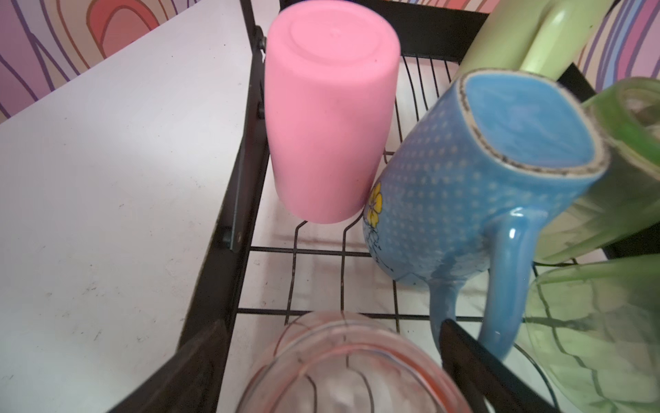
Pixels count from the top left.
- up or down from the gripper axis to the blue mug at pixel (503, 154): Up.
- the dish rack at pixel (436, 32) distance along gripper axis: 0.26 m.
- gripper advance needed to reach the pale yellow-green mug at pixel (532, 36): 0.14 m.
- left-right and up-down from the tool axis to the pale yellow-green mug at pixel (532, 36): 0.15 m right, 0.11 m up.
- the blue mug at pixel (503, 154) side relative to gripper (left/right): Right.
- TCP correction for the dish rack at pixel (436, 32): 0.12 m right, 0.13 m up.
